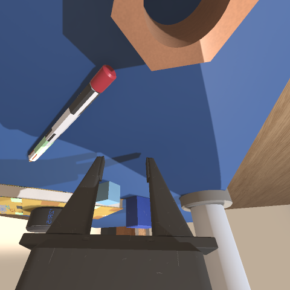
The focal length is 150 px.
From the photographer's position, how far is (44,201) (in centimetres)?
22.1

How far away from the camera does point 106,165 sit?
0.560 feet

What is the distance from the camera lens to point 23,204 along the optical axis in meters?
0.231

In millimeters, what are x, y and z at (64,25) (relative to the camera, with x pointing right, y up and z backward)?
(-34, 50, -61)

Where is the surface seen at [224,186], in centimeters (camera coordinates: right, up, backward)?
(12.8, -6.9, -26.0)

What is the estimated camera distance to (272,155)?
5.267 feet

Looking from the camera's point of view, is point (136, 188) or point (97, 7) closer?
point (97, 7)

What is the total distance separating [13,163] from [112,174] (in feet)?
0.363

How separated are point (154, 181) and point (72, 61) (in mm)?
98

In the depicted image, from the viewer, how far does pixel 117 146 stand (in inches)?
5.51

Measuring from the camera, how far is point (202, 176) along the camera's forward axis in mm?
214

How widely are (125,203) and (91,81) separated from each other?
29.6 centimetres

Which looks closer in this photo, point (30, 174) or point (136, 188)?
point (30, 174)

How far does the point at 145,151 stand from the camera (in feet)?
0.494

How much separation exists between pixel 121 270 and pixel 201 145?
0.117 metres

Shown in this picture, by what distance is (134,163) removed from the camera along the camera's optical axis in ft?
0.565
